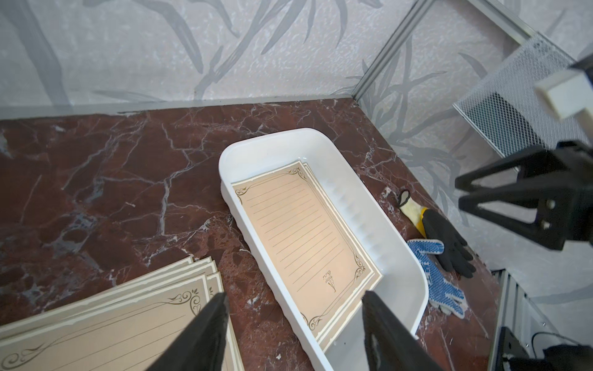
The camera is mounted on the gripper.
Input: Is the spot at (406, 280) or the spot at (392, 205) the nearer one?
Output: Pretty sure it's the spot at (406, 280).
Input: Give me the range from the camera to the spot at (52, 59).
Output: About 27.5 cm.
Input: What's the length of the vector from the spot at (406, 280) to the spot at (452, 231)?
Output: roughly 28.6 cm
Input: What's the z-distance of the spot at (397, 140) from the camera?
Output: 77.5 cm.
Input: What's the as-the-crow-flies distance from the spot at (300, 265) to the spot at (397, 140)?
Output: About 63.8 cm, straight-line.
